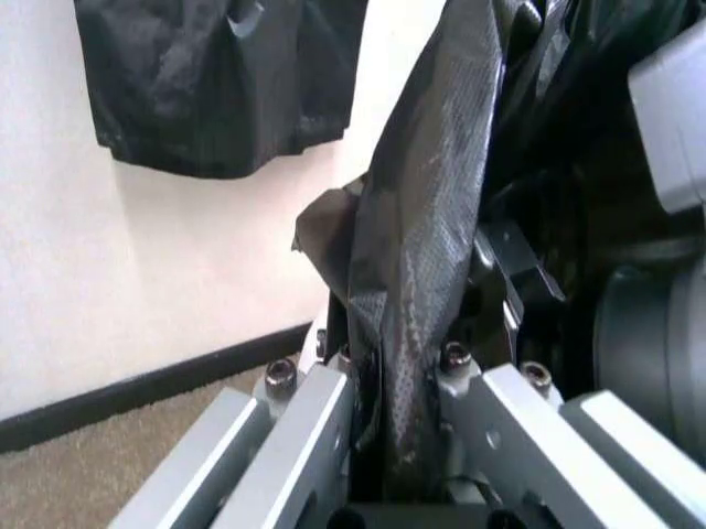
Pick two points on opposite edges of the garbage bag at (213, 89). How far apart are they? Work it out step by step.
Actual size ≈ 26.6 cm
Edges: (88, 89), (353, 89)
Size in pixels = 353 - 88 = 265 px
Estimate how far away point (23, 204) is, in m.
0.351
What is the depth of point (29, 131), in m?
0.325
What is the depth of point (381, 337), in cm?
9.9
